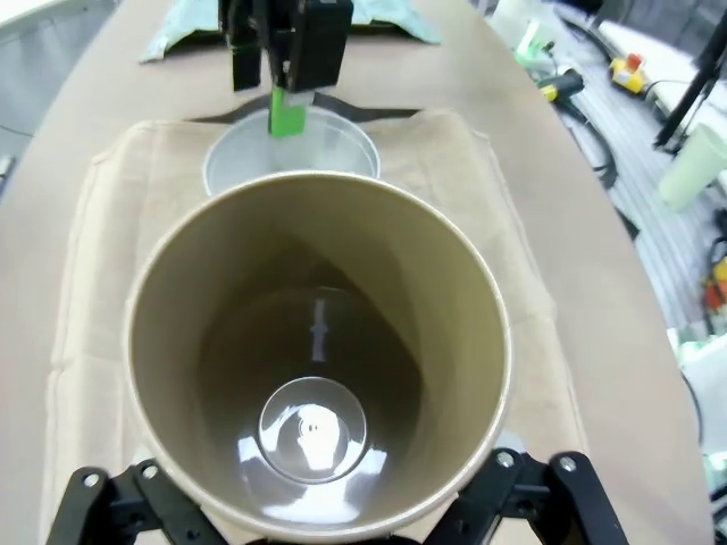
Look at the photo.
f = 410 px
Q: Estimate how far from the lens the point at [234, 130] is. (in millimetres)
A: 259 millimetres
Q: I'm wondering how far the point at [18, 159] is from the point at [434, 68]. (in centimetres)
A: 213.8 centimetres
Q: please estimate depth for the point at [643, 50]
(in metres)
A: 0.807 metres
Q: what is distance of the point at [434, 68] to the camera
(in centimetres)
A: 43.3 centimetres
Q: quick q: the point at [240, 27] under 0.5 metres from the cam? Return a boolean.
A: True
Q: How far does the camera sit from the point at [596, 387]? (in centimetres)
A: 25.9 centimetres
